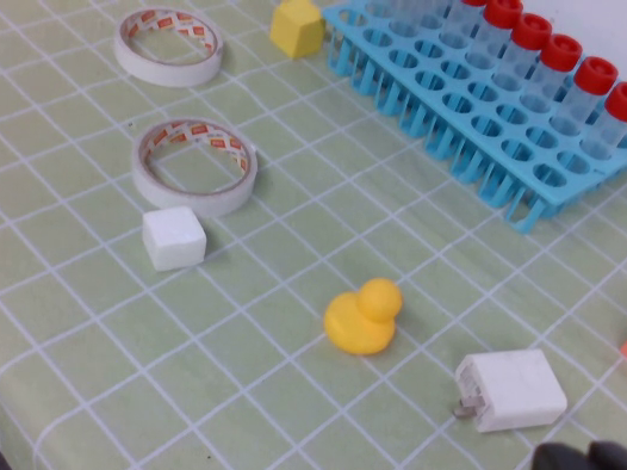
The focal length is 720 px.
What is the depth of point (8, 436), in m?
0.422
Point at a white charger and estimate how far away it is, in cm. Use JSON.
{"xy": [510, 389], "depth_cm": 44.8}
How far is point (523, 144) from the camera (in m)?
0.578
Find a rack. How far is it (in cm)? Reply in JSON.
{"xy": [476, 156], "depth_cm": 58.8}
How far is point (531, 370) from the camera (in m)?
0.460
